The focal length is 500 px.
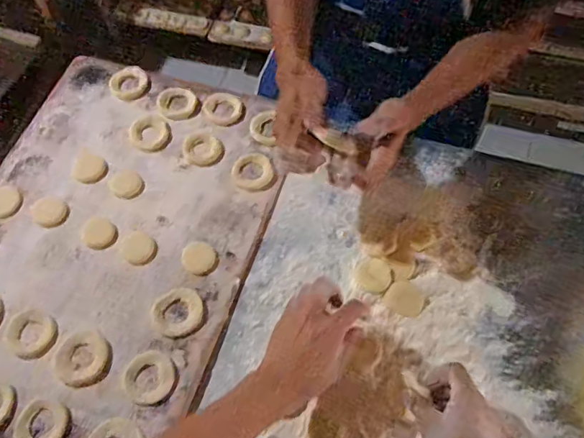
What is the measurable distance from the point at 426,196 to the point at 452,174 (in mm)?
62

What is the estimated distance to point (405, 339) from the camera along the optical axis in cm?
62.2

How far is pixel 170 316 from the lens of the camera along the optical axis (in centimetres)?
62.5

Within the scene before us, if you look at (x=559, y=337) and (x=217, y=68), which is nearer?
(x=559, y=337)

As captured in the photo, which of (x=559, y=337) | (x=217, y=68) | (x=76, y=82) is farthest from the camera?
(x=217, y=68)

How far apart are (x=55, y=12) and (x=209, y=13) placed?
0.580 m

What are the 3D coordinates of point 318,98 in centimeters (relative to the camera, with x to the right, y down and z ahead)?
(2.6, -13.2, 55.3)

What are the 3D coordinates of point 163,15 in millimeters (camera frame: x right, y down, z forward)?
(-509, -798, 1912)

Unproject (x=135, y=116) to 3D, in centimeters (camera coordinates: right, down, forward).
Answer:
(-25.6, -16.6, 78.4)

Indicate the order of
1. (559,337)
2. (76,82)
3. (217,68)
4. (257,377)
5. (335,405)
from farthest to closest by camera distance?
(217,68) > (76,82) > (559,337) > (335,405) > (257,377)

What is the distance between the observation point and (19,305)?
2.046ft

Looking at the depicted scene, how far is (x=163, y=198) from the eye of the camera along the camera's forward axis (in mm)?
716

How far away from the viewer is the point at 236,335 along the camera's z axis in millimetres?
624

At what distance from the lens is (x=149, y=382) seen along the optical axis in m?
0.582

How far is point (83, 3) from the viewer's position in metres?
1.840

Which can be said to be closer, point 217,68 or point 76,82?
point 76,82

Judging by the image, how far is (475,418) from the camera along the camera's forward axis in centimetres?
50.1

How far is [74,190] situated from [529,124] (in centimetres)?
72.5

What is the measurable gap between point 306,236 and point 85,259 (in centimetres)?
30.9

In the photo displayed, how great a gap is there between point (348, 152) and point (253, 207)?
0.603 feet

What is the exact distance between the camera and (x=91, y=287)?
63.8 centimetres

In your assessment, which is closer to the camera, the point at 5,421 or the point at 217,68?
the point at 5,421

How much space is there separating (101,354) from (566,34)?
0.798 metres
